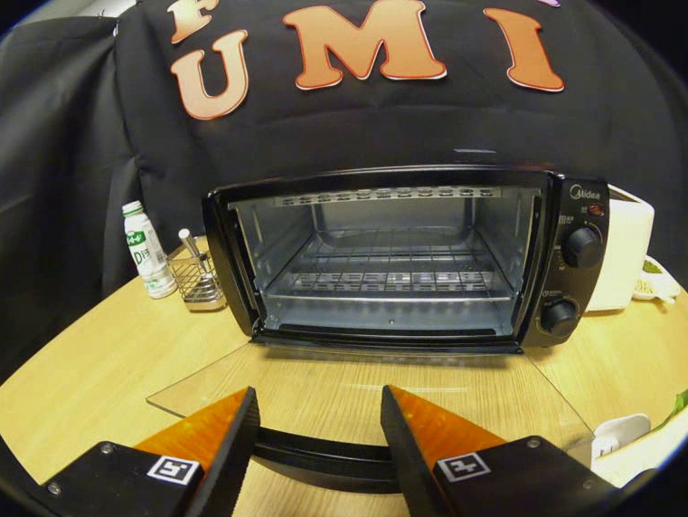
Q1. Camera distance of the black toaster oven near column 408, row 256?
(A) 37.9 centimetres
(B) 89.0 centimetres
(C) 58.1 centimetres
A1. A

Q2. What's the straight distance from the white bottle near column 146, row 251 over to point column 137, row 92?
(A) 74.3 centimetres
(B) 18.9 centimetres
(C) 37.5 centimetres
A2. A

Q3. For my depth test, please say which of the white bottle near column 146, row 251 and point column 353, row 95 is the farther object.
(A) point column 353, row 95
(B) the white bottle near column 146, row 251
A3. A

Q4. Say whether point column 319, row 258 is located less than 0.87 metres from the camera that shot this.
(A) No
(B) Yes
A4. B

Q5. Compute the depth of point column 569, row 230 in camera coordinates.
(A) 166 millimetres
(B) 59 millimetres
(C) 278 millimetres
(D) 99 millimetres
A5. A

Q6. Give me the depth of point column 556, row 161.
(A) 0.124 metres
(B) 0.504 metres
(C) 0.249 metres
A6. B

